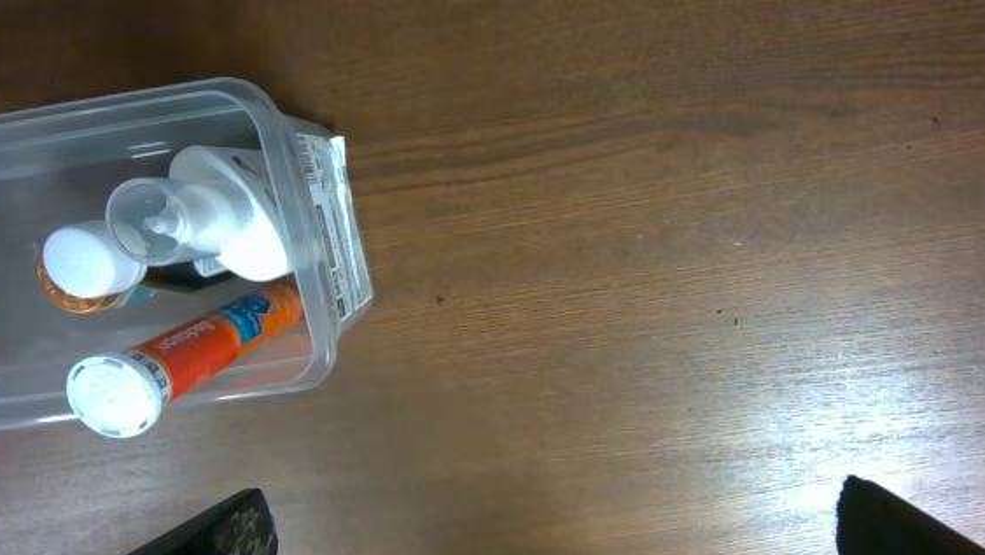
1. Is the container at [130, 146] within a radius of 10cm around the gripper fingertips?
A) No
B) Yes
A
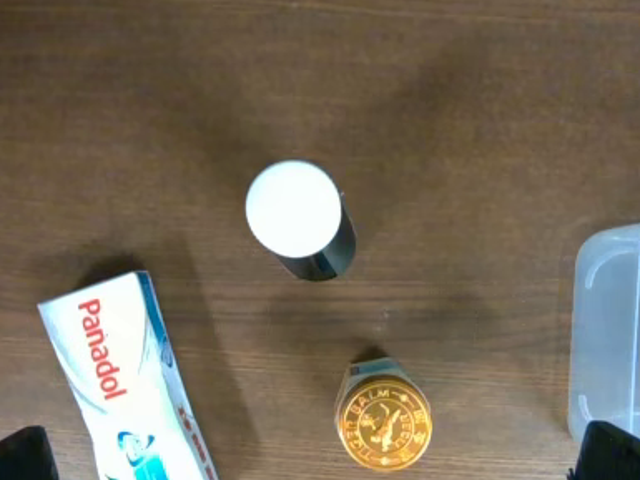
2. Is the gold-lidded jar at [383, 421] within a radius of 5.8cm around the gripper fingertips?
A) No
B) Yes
A
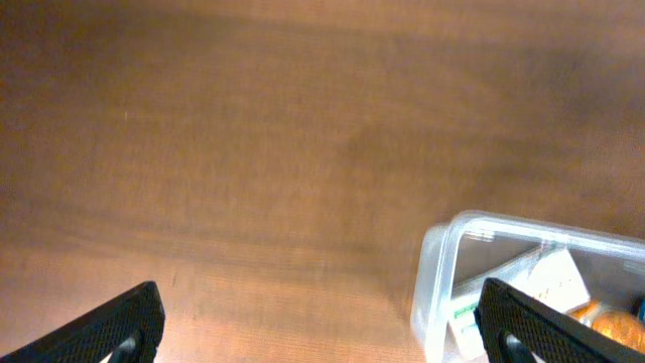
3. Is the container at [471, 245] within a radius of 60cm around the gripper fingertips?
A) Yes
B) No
A
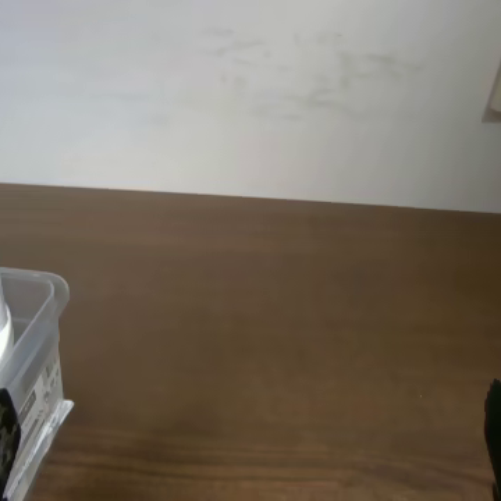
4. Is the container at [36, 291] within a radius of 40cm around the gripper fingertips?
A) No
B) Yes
B
